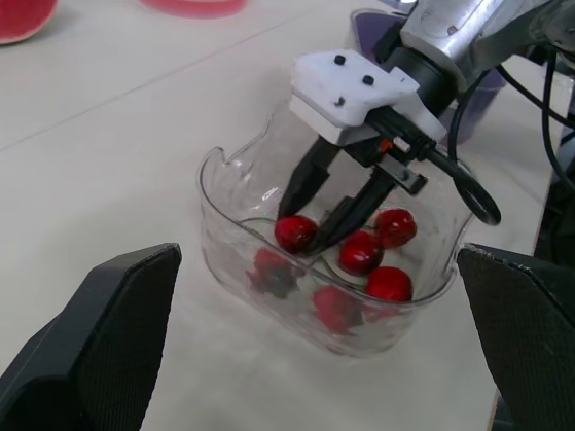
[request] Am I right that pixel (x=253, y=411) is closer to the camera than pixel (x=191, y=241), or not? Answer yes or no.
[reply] Yes.
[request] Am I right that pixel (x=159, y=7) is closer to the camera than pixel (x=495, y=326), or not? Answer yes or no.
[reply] No.
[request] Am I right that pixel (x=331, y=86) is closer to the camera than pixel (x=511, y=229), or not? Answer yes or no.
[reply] Yes.
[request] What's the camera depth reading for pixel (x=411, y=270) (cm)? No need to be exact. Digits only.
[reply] 29
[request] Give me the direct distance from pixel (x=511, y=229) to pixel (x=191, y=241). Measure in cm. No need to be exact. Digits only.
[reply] 27
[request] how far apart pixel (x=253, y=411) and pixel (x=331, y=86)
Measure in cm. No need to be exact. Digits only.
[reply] 17
